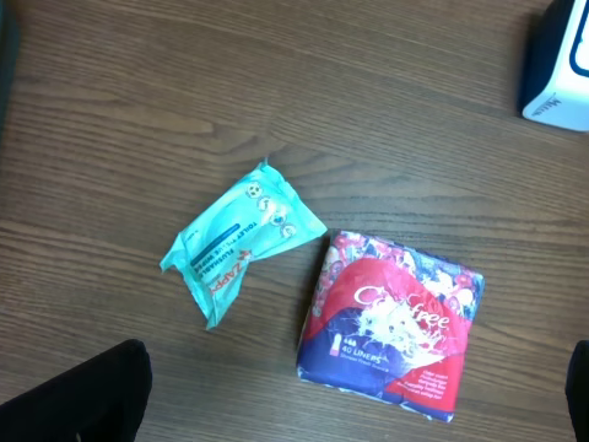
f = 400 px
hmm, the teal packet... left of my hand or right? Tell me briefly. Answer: Left, judging by the image.
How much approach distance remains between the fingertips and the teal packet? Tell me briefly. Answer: Looks like 224 millimetres.
